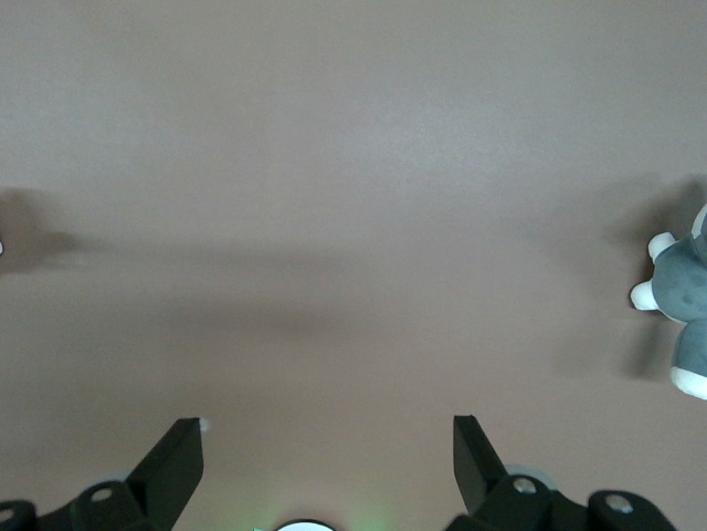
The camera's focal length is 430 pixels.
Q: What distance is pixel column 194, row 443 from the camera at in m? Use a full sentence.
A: The estimated depth of pixel column 194, row 443 from the camera is 0.147 meters.
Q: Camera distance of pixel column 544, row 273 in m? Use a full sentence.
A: The image puts pixel column 544, row 273 at a depth of 0.606 meters.
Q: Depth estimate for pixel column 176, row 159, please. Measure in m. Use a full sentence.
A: The distance between the camera and pixel column 176, row 159 comes out to 0.589 meters.
